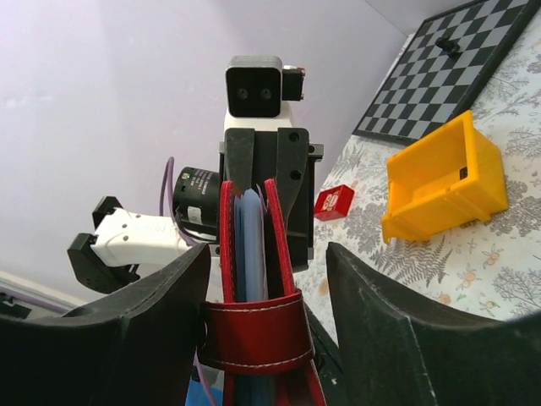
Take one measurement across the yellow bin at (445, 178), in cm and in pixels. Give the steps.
Real span ~ 13.0 cm
Edges: (423, 138), (451, 226)
Apparent span = sqrt((451 - 423)**2 + (226 - 138)**2) = 92 px
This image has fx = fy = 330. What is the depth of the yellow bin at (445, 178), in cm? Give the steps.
Distance = focal length * real span / apparent span = 330 * 13.0 / 92 = 46.6 cm
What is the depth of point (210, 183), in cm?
32.3
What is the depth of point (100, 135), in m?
0.769
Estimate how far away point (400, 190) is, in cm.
54.2
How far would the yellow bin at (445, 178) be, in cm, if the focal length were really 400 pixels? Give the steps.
Distance = focal length * real span / apparent span = 400 * 13.0 / 92 = 56.5 cm
